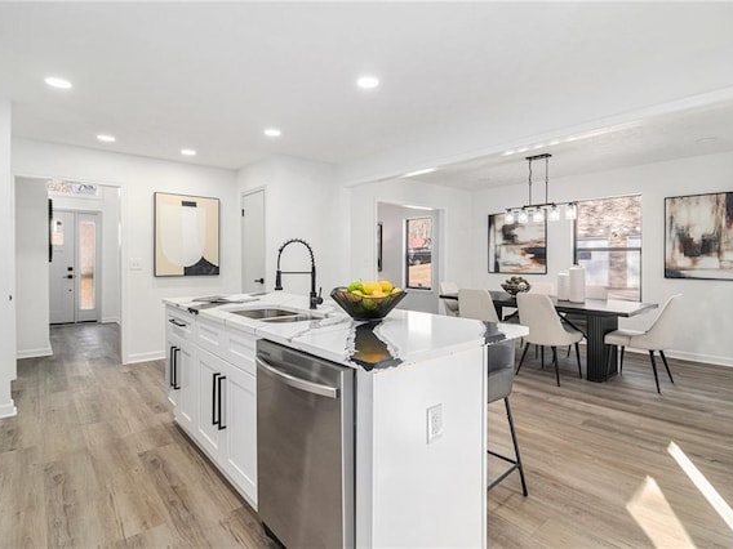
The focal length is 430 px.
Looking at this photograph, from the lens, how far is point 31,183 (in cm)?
541

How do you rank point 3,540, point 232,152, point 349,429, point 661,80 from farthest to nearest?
point 232,152, point 661,80, point 3,540, point 349,429

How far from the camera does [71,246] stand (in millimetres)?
7853

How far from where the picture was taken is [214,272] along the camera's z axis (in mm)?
5829

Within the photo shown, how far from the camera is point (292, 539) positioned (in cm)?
163

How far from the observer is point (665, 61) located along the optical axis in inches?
103

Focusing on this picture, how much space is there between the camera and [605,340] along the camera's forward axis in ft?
13.5

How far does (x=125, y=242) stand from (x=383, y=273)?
472 cm

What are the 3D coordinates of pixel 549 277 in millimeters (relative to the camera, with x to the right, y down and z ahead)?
(2772, 49, 6394)

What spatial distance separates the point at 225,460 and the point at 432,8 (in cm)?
257

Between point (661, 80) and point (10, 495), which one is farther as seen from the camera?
point (661, 80)

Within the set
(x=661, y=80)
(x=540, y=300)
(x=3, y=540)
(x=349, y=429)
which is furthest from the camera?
(x=540, y=300)

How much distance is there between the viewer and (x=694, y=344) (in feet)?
16.4

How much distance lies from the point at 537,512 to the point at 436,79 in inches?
107

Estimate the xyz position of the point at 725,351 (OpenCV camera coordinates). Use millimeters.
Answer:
(4117, 879, 4790)

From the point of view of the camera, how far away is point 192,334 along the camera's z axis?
265 cm

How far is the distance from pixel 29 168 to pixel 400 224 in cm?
562

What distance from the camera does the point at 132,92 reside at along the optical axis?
3223mm

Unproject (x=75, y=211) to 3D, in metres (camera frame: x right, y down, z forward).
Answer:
(-5.26, -1.13, 7.79)

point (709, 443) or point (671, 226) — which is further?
point (671, 226)

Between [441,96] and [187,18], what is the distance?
184 cm

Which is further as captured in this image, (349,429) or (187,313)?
(187,313)

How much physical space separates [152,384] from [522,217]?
441 cm
